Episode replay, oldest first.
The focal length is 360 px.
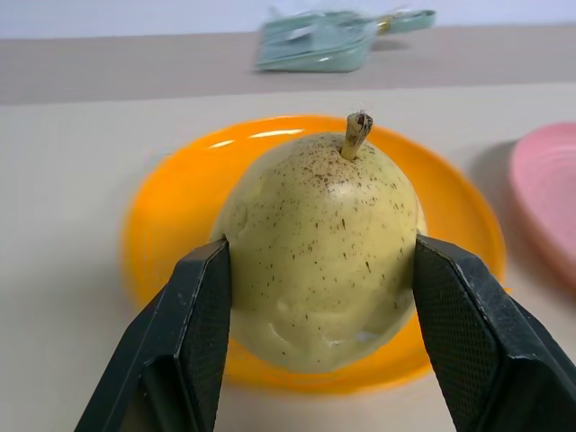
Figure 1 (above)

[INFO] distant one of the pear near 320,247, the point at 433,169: The point at 433,169
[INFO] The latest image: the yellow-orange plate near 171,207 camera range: 207 millimetres
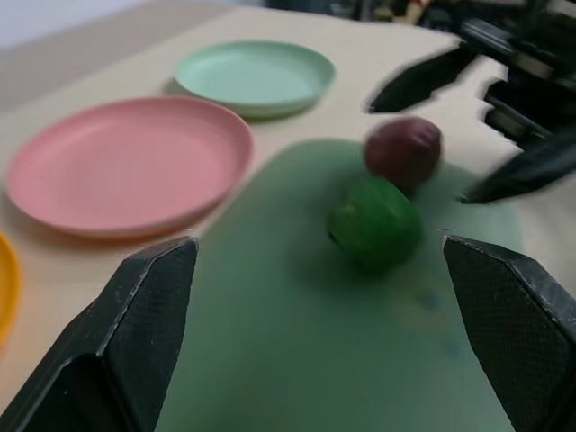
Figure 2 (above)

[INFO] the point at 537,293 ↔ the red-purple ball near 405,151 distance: 210 millimetres
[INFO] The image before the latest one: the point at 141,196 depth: 204 millimetres
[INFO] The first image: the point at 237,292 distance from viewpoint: 97 millimetres
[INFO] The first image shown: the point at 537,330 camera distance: 63 millimetres
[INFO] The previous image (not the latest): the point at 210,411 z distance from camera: 72 millimetres
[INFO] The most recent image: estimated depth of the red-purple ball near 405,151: 262 millimetres
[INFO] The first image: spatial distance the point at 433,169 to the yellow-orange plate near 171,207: 168 millimetres
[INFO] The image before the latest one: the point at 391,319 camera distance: 98 millimetres
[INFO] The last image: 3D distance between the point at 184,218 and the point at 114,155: 124 millimetres
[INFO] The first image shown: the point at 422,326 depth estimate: 90 millimetres
